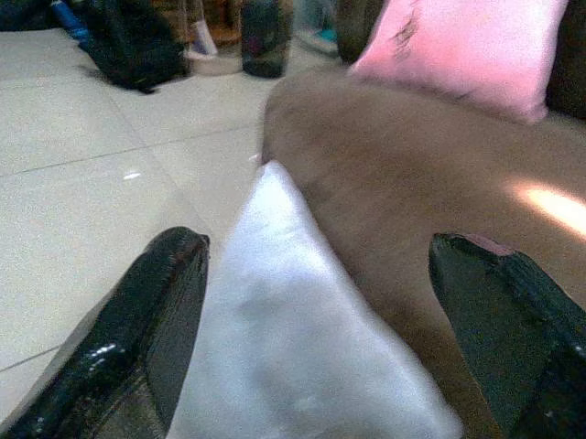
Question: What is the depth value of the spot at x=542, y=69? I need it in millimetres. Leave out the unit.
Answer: 489

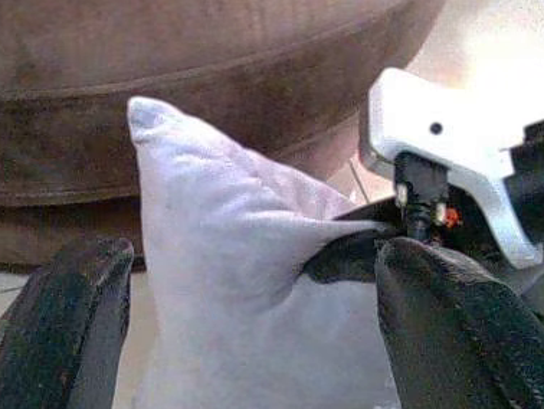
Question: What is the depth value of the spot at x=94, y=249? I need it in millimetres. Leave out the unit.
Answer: 87

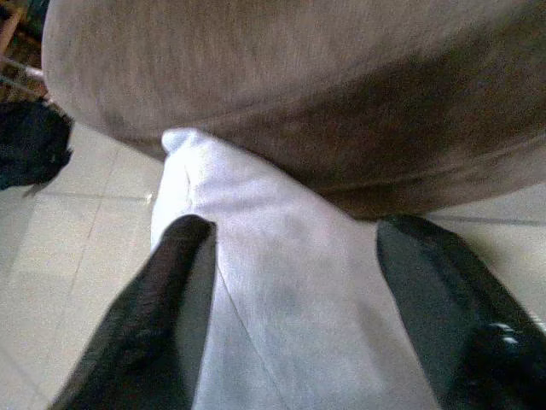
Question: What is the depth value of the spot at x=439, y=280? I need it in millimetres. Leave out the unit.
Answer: 68

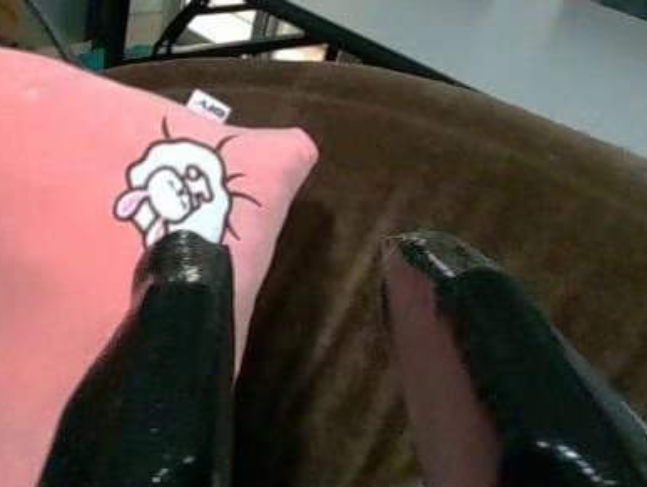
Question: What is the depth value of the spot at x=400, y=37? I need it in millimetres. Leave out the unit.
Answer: 648

